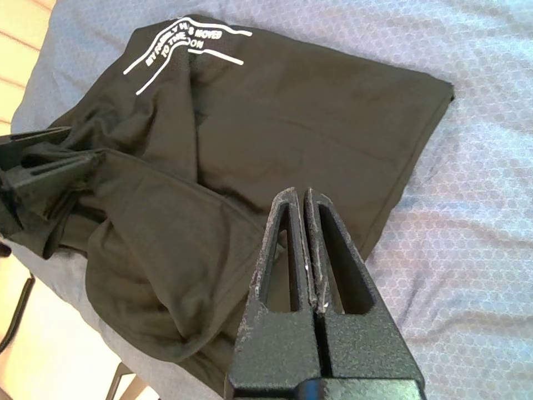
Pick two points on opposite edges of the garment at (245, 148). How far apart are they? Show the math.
True size ≈ 32.9 cm
Endpoints: (98, 312), (334, 51)
Size in the image = √((334 - 98)² + (312 - 51)²) = 352 px
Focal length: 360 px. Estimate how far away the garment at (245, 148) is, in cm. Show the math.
Depth = focal length × true size / size in the image = 360 × 32.9 / 352 = 33.6 cm
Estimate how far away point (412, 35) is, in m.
0.284
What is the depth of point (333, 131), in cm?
29.5
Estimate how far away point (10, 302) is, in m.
1.332
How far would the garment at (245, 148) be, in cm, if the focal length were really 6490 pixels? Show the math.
Depth = focal length × true size / size in the image = 6490 × 32.9 / 352 = 606.6 cm
